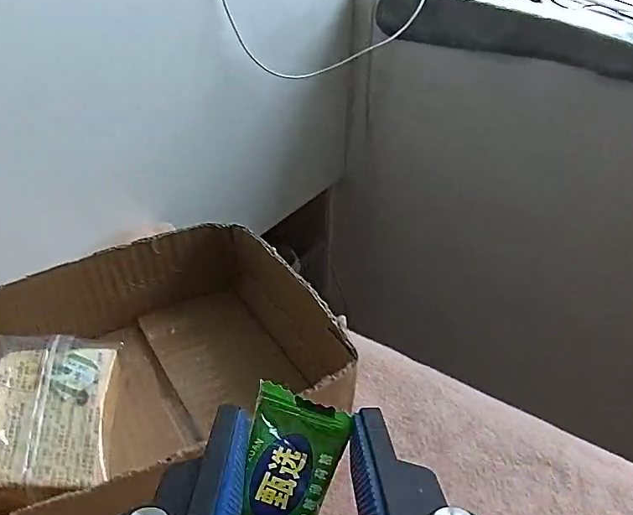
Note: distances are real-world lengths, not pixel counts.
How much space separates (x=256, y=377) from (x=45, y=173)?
0.817ft

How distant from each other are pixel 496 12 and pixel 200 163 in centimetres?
41.8

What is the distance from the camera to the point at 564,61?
56.2cm

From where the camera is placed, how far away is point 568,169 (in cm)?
61.9

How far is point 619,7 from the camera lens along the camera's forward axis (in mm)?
1013

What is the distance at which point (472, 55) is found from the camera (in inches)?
24.82

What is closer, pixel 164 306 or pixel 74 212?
pixel 164 306

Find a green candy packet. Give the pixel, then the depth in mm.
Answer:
[284, 481], 114 mm

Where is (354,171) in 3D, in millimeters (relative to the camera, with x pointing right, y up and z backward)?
(61, 140, -831)

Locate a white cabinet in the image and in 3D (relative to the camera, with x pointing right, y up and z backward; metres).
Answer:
(80, 54), at (-0.193, 0.172, -0.375)

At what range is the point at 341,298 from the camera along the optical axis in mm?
976

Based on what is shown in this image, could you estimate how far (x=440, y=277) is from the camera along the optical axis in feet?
2.69

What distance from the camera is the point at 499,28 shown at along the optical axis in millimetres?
592

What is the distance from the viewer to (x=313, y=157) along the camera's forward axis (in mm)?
752

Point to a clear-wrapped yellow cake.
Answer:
(46,423)

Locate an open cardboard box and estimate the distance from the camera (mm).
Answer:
(121, 282), 347 mm

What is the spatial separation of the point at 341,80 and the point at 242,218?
262mm

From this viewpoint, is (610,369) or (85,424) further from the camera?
(610,369)

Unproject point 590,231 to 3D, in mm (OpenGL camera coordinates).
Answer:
(374, 41, -635)

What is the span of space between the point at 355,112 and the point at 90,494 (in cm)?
69.0

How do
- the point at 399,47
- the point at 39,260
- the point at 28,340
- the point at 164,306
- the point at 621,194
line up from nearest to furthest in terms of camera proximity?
the point at 28,340 < the point at 164,306 < the point at 39,260 < the point at 621,194 < the point at 399,47
